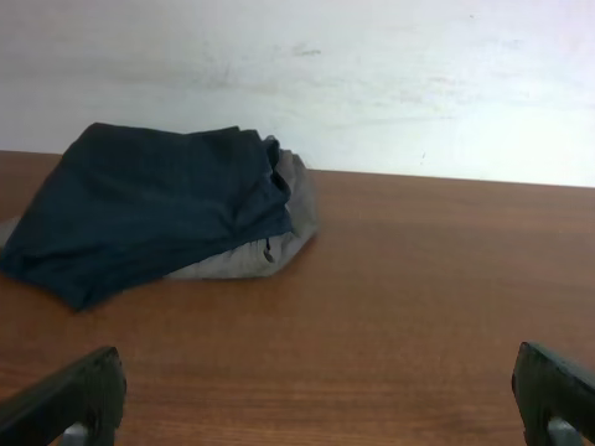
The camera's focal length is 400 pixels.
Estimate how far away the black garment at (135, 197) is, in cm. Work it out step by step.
Actual size ≈ 30.6 cm
Endpoints: (4, 247), (278, 145)
Size in pixels = √((278 - 4)² + (247 - 145)²) = 292 px
Distance from the camera = focal length · actual size / size in pixels = 400 · 30.6 / 292 = 41.9 cm
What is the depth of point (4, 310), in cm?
33.5
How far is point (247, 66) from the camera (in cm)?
55.9
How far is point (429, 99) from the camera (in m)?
0.572
